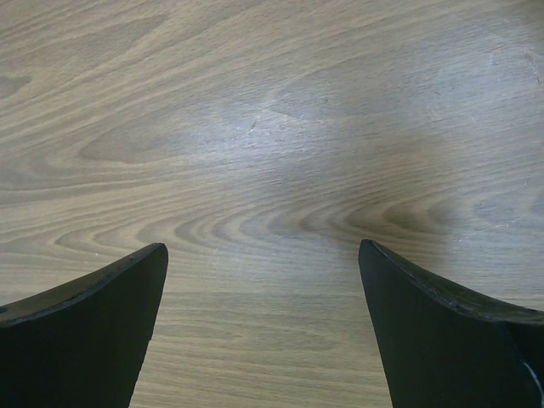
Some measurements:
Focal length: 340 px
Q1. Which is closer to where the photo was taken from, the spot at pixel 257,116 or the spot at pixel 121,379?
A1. the spot at pixel 121,379

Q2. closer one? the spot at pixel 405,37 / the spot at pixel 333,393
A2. the spot at pixel 405,37

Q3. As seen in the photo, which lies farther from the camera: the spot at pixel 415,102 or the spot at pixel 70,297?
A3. the spot at pixel 415,102

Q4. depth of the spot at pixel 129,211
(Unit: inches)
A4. about 9.5 inches

